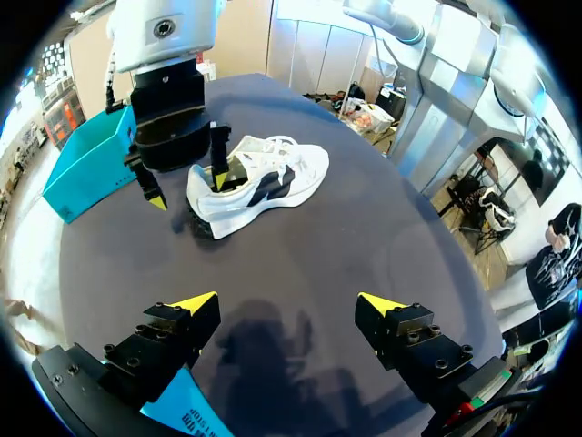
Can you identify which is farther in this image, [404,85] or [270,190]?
[404,85]

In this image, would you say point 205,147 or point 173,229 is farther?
point 173,229

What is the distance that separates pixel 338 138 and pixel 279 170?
0.32 meters

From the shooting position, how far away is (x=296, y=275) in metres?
0.29

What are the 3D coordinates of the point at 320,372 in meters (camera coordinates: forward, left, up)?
(0.216, -0.045, -0.218)

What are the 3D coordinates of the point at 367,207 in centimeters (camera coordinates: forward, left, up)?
(38.6, -16.7, 3.4)

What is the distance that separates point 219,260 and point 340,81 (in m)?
3.04

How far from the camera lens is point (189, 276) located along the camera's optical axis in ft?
0.89

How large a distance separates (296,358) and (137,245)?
0.34 metres

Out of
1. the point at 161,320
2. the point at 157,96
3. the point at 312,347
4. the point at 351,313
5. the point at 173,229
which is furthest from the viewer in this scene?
the point at 173,229

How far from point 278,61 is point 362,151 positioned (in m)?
2.05

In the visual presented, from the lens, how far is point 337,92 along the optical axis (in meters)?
2.38

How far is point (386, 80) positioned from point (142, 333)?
3.17m

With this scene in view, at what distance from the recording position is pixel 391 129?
7.400 ft

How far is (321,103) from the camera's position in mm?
2351

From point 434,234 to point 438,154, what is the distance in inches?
16.97

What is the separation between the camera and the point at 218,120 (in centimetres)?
51.4

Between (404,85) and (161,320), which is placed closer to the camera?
(161,320)

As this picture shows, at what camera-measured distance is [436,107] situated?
1.460ft

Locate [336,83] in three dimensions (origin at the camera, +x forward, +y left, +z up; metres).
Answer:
(2.237, -0.704, 2.070)

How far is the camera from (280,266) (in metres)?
0.30

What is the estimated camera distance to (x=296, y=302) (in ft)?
0.89

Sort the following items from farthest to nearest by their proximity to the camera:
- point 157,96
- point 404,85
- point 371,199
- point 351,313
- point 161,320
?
point 404,85 > point 371,199 > point 351,313 > point 157,96 > point 161,320
